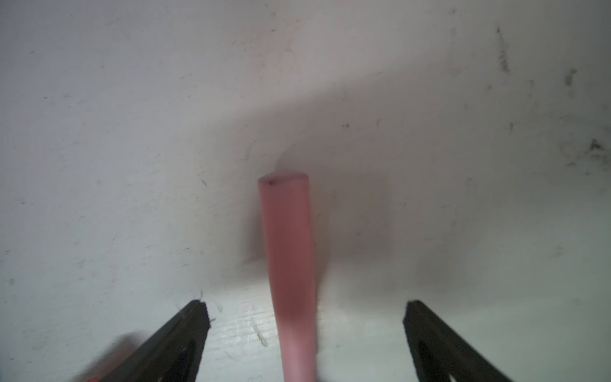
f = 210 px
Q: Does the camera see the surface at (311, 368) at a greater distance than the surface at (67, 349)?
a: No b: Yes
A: a
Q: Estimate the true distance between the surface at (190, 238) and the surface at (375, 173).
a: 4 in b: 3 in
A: a
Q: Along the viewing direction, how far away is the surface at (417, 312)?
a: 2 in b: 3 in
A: b
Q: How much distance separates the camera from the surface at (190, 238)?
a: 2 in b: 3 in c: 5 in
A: c
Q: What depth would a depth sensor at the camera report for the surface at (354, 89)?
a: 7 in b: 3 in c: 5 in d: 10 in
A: c
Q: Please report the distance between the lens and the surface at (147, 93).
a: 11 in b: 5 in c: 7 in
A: b
